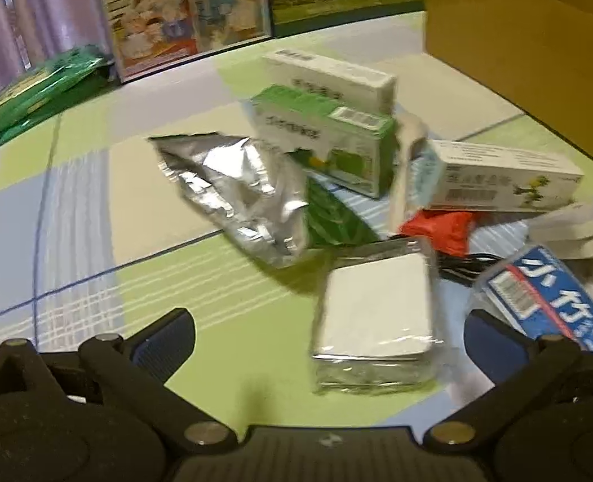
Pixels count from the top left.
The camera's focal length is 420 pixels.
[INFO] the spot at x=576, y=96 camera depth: 30.0 cm
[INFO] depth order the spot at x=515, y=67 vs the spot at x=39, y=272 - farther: the spot at x=515, y=67
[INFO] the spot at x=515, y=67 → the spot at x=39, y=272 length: 46.9 cm
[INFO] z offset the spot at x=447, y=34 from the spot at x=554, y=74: 11.1 cm
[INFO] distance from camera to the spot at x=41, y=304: 26.6 cm
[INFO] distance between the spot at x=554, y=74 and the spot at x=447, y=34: 15.5 cm
